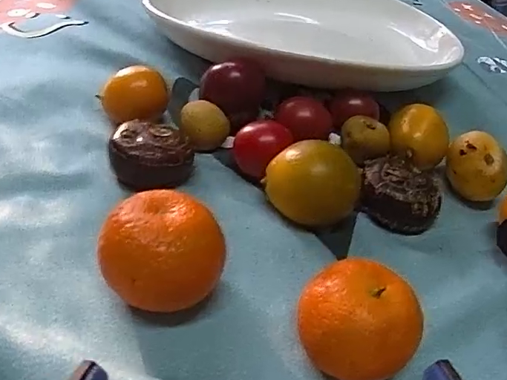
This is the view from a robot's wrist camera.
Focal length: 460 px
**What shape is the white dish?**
The white dish is oval.

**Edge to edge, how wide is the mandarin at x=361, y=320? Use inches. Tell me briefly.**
1.7 inches or so.

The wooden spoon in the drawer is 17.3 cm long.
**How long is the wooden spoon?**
17.3 cm

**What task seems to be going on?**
The gripper seems to be picking up or sorting fruit and other food on a table.

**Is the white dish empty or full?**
The white dish looks empty.

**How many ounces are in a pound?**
16 ounces

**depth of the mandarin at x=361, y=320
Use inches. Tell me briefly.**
Its depth is about 5.5 inches.

